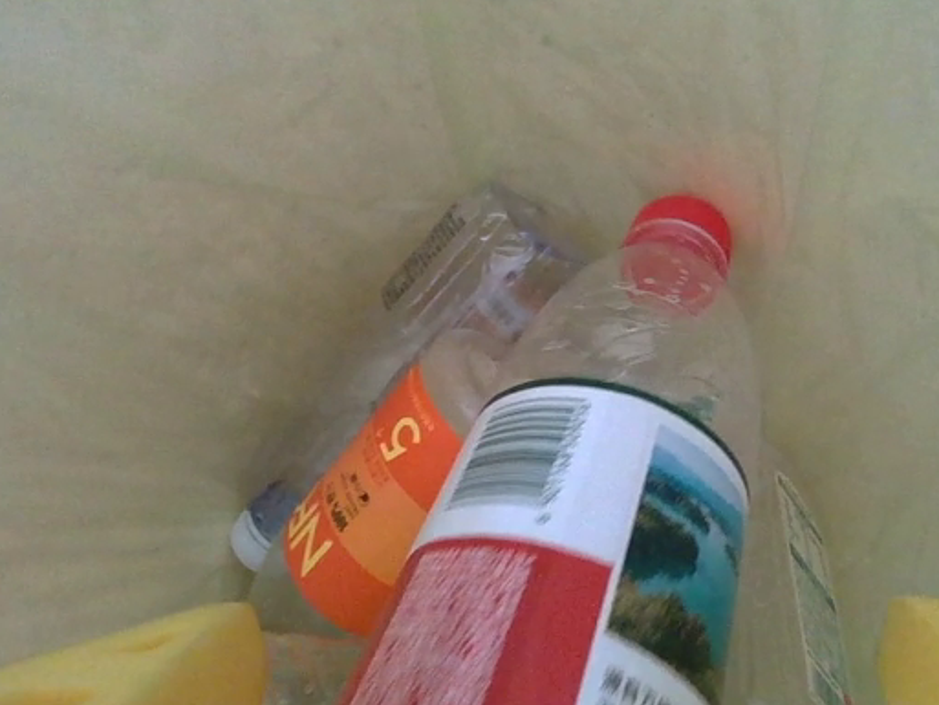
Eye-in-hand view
**Question:** Suppose the red cap at [683, 222] is pushed on its left side, camera view. Does it slide toward the orange-labelled bottle at [365, 511]?
[1] yes
[2] no
**Answer:** [2] no

**Question:** If you swept your eyes up from the bottom edge of the picture, which of the orange-labelled bottle at [365, 511] or the red cap at [683, 222] would you come to first?
[1] the red cap
[2] the orange-labelled bottle
**Answer:** [2] the orange-labelled bottle

**Question:** Horizontally in the camera view, the space between the orange-labelled bottle at [365, 511] and the red cap at [683, 222] lies on which side of the red cap at [683, 222], right or left?
[1] left
[2] right
**Answer:** [1] left

